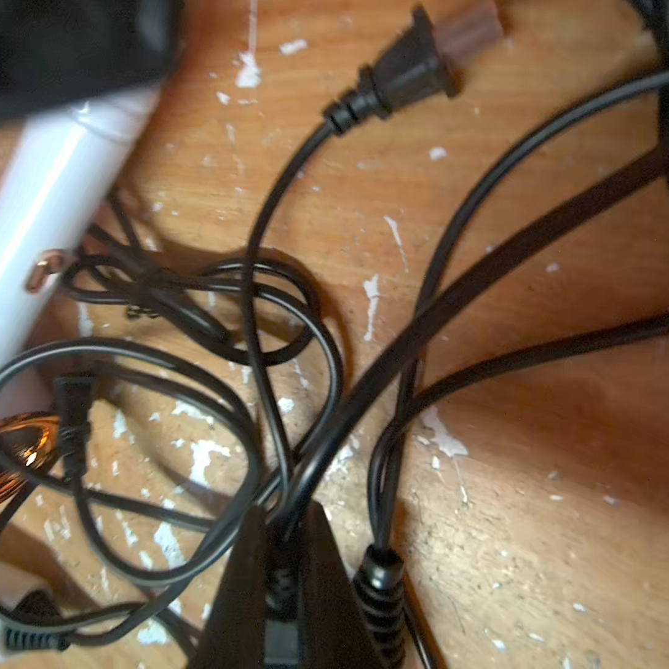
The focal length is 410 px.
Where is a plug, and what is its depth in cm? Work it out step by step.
Position in the image: (414, 71)
Edges: (390, 45), (447, 96)
Span in pixels = sqrt((447 - 390)^2 + (96 - 45)^2) = 76 px
True span ≈ 2.2 cm
Distance = focal length * true span / span in pixels = 410 * 2.2 / 76 = 11.9 cm
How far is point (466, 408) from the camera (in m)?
0.13
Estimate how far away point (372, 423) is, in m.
0.14
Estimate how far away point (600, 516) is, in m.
0.12
